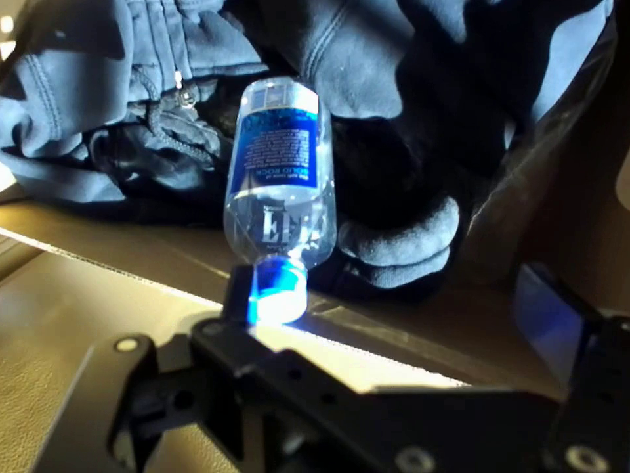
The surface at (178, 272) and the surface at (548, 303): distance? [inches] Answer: Looks like 8.2in.
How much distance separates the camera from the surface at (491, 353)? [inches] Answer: It's about 11.5in away.
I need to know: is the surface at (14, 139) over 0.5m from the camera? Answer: no
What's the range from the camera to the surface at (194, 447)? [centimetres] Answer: The camera is 23.9cm from the surface at (194, 447).
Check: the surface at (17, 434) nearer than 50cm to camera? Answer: yes
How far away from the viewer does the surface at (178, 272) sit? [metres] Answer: Depth: 0.287m.
